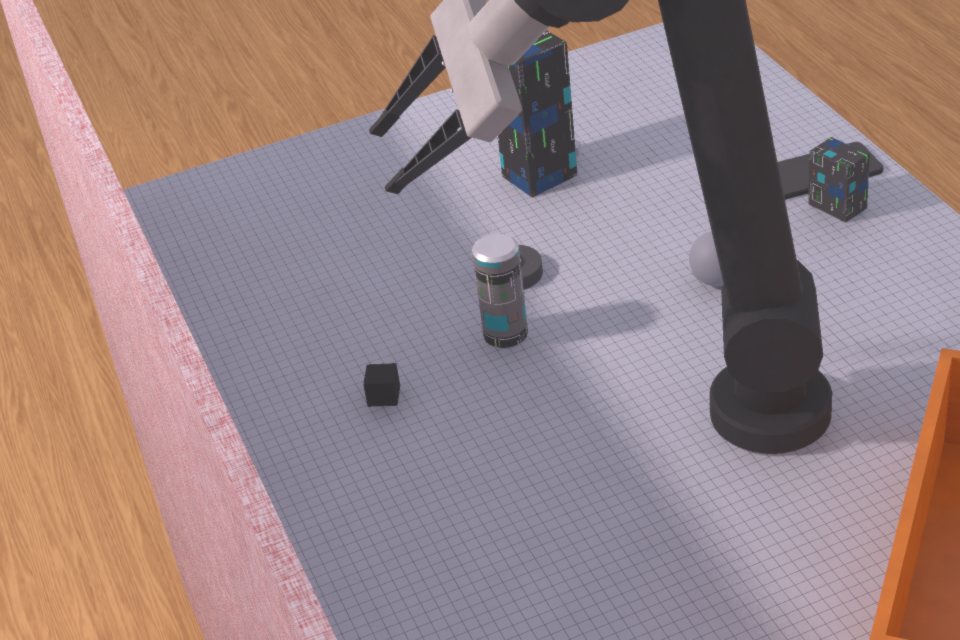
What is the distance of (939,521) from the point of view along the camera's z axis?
169.0cm

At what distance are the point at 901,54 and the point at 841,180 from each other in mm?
1914

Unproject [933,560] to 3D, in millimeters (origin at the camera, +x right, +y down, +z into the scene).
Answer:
(443, 235, 1651)

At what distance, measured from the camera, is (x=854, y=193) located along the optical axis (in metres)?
2.08

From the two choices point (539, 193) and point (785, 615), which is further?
point (539, 193)

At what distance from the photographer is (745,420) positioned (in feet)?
5.86

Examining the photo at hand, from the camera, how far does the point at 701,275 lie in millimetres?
1997

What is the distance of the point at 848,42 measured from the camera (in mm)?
3920

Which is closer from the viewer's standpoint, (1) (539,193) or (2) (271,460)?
(2) (271,460)

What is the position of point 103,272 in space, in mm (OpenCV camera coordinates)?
(-431, -54, 1934)

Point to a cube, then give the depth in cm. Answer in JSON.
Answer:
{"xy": [381, 384], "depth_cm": 189.6}

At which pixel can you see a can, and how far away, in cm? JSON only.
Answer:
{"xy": [500, 290], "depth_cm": 191.5}

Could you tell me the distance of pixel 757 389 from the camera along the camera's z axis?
174.8cm

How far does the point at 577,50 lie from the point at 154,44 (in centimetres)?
203.3

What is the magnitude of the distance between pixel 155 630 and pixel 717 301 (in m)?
1.20

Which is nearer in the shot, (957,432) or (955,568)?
(955,568)

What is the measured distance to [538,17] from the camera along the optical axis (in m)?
1.49

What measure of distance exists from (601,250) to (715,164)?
0.51m

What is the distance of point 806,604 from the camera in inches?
64.09
